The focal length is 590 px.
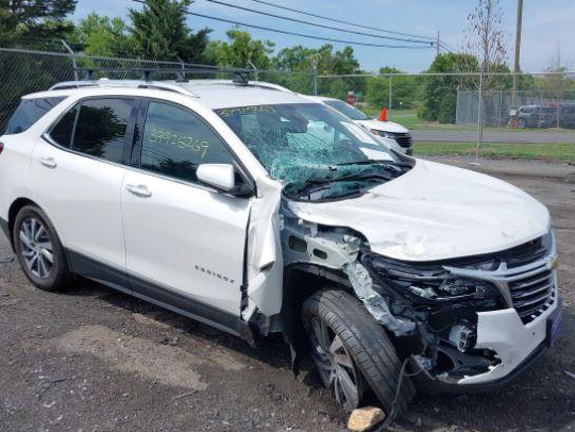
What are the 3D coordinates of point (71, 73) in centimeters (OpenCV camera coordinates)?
(-465, -306, 1282)

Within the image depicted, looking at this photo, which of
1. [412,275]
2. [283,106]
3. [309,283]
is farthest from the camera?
[283,106]

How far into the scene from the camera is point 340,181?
3.88 m

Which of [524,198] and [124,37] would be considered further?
[124,37]

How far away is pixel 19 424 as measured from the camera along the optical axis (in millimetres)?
3362

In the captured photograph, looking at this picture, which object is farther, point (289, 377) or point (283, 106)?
point (283, 106)

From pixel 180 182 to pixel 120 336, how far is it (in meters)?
1.34

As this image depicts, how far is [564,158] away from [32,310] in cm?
1381

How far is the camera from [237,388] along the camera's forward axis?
3704mm

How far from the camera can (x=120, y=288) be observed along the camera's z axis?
4555 millimetres

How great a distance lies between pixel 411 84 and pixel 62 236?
29617mm

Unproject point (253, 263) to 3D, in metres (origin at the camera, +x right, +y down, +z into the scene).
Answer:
(-0.20, 0.28, 3.52)

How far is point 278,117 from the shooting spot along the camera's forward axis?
436cm

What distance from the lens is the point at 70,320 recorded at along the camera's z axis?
473 centimetres

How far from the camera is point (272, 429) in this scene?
3.29 metres

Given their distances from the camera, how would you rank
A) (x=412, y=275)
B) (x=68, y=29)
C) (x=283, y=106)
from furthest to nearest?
(x=68, y=29) > (x=283, y=106) > (x=412, y=275)

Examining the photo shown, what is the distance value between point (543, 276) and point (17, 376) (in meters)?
3.35

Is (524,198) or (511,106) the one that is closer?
(524,198)

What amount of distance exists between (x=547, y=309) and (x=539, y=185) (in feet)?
27.4

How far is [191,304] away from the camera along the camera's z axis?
157 inches

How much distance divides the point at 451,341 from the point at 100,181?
280cm

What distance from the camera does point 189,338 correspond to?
4420 millimetres

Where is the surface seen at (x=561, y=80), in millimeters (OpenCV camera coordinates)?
(11715, -5792, 24805)
